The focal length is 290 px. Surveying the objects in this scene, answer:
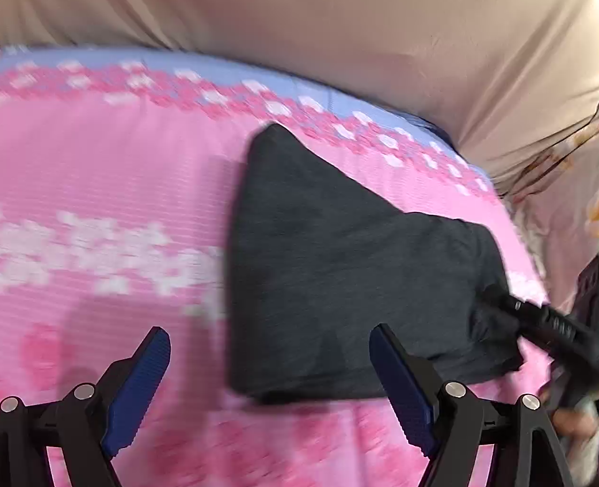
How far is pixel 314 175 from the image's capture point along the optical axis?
0.264 m

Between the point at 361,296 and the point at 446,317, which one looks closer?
the point at 361,296

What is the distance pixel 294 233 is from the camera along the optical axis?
0.220 metres

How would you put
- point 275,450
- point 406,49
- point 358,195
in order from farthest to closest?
1. point 406,49
2. point 358,195
3. point 275,450

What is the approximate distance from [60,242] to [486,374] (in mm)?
382

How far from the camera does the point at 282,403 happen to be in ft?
0.518

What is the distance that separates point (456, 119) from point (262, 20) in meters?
0.456

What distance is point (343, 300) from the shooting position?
201 mm

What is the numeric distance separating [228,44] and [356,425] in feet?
1.722

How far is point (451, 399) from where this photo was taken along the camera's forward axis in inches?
2.66

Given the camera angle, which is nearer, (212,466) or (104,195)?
(212,466)

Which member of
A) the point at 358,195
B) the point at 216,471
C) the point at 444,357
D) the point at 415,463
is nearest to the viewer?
the point at 216,471

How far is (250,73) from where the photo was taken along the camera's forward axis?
42.6cm

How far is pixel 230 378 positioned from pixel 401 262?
169mm

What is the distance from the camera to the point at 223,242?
21.2 cm

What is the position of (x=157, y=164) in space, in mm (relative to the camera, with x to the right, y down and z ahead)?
(-123, -70, 230)

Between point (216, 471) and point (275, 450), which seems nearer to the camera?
point (216, 471)

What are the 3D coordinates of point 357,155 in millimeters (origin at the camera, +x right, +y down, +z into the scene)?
(81, -121, 389)

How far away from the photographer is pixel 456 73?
43.9cm

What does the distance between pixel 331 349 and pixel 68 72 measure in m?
0.473

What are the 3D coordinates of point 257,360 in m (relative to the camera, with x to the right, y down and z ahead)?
(-0.023, 0.066, 0.157)

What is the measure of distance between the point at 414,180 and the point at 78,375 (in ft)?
1.508

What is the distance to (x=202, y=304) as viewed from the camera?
0.575ft
